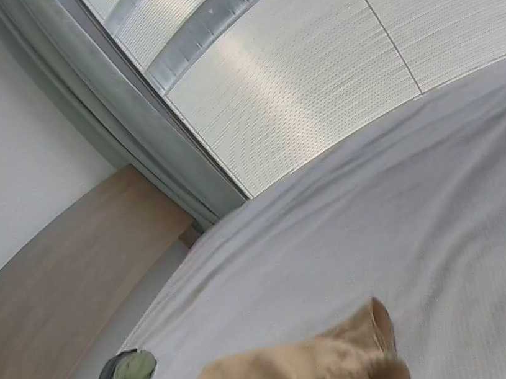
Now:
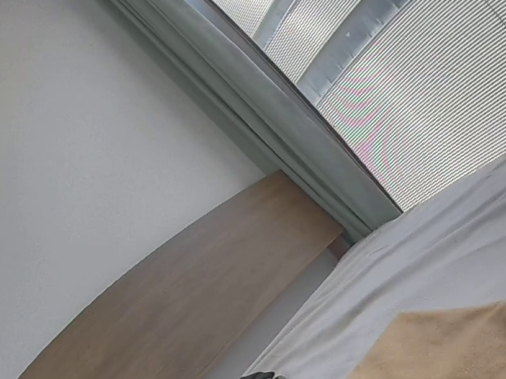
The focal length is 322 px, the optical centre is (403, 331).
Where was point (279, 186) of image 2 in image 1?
[130, 180]
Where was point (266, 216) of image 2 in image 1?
[117, 211]
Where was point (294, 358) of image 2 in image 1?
[152, 338]
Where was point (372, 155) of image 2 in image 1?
[218, 146]
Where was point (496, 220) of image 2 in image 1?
[300, 206]
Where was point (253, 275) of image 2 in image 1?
[108, 270]
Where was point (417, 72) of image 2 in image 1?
[260, 69]
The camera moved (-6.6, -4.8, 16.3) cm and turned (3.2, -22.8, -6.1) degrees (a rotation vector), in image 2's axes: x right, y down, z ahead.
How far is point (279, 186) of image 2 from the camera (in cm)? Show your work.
Same point in image 1: (130, 180)
Lens distortion: too large to triangulate
Estimated depth ≈ 120.7 cm
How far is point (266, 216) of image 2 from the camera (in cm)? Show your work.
Same point in image 1: (117, 211)
Lens distortion: too large to triangulate
Estimated depth ≈ 113.2 cm
